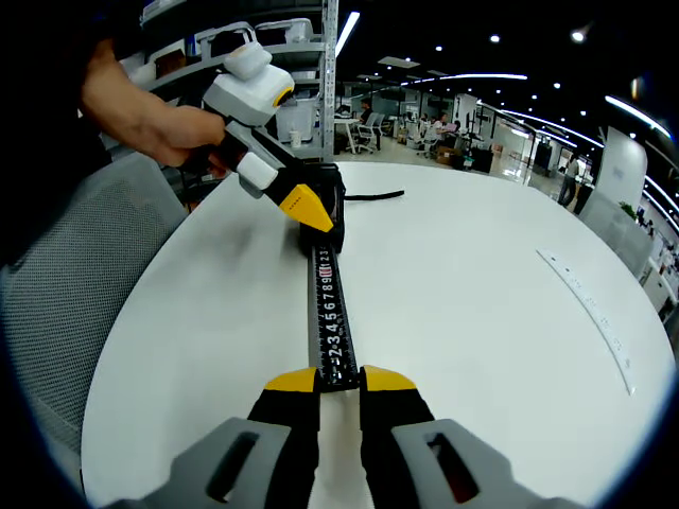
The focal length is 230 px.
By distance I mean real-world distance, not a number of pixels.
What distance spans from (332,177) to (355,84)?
20.931ft

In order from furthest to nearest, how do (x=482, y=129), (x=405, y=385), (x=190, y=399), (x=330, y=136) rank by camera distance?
(x=482, y=129)
(x=330, y=136)
(x=190, y=399)
(x=405, y=385)

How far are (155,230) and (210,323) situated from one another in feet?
0.760

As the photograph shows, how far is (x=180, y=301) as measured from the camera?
0.174 meters

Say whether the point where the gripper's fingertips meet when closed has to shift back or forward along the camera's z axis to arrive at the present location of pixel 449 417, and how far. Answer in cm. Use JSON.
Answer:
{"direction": "back", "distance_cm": 1.8}

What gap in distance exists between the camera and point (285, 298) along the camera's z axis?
0.188 meters

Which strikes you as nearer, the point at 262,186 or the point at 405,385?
the point at 405,385

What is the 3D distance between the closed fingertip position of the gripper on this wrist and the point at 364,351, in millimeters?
27

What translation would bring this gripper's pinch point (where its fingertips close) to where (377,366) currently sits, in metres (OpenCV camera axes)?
(0.019, 0.010, 0.015)

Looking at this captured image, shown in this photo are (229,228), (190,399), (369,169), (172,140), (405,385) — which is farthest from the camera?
(369,169)

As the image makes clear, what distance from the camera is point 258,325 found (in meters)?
0.163

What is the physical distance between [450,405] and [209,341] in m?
0.182

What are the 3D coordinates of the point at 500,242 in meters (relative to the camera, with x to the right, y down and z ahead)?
(0.236, -0.029, 0.278)

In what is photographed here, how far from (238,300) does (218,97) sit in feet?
0.611

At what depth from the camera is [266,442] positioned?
46 mm

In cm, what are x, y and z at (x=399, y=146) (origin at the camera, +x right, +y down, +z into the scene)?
(133.5, -276.1, 477.7)

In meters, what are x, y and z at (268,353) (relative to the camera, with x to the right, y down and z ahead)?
(-0.053, 0.066, 0.144)

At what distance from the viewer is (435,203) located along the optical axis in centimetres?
37.0

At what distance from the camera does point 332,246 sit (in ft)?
0.711

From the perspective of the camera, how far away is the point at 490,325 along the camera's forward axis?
0.541 feet

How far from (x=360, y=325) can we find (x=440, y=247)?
0.153 m

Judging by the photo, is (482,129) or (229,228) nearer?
(229,228)

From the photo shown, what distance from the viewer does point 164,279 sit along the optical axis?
0.195m

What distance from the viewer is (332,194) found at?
0.204 meters

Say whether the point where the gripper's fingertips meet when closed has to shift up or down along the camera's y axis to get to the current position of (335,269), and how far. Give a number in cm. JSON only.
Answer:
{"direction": "up", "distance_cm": 5.5}

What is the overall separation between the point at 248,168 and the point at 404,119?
621.9 cm

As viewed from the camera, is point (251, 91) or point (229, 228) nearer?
point (251, 91)
